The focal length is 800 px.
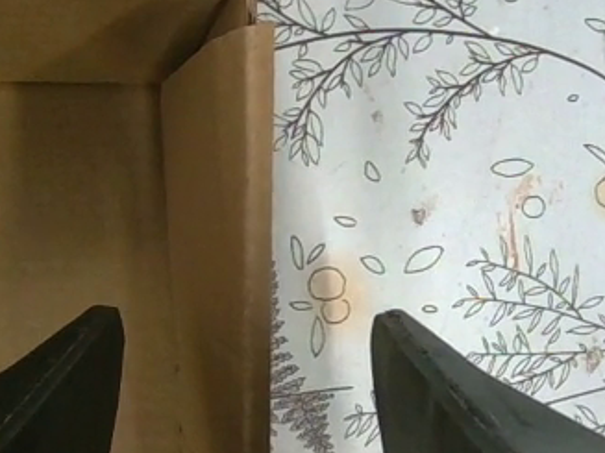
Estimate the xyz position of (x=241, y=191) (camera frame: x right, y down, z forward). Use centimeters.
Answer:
(-0.9, -0.5, 11.5)

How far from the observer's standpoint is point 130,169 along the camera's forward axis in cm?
16.7

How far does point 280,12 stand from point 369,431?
0.10 meters

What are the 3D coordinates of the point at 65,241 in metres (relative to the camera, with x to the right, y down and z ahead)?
(-0.049, 0.003, 0.163)

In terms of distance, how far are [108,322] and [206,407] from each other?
24 mm

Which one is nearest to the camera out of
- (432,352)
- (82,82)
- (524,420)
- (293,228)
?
(524,420)

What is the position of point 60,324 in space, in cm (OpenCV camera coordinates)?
(-5.1, 2.0, 16.3)

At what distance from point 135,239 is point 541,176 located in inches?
3.95

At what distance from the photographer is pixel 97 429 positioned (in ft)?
0.41

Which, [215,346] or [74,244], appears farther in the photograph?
[74,244]

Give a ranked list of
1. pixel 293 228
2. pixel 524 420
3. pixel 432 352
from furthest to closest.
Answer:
pixel 293 228 > pixel 432 352 > pixel 524 420

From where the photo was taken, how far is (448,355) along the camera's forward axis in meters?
0.12

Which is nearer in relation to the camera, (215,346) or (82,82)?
(215,346)

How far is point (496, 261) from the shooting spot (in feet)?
0.65

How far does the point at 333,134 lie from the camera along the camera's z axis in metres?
0.18

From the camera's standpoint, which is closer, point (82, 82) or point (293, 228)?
point (82, 82)

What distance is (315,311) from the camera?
0.18 meters

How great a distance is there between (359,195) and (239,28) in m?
0.08

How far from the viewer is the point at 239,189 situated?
11.5 cm

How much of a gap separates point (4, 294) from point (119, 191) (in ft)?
0.10

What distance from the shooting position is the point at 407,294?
18.9cm

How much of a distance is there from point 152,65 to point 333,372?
0.262 ft

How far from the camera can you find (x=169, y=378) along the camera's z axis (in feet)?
0.56
